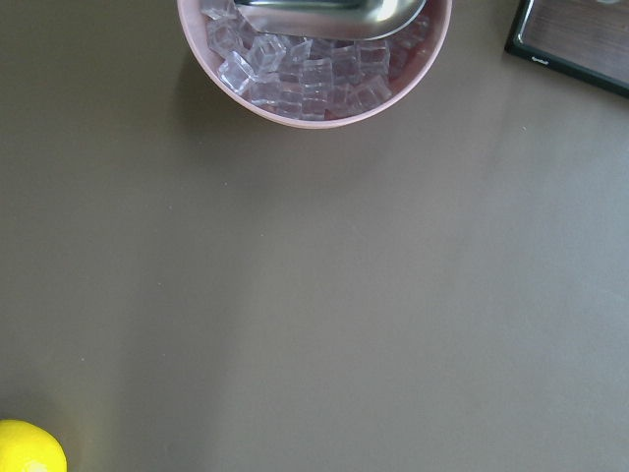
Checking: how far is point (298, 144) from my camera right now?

41.8 centimetres

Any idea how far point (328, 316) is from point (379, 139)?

17.0 centimetres

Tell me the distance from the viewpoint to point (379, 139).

42.2 centimetres

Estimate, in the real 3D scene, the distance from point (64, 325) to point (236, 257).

16.4 centimetres

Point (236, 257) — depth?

41.3 centimetres

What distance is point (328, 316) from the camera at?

41.7 centimetres

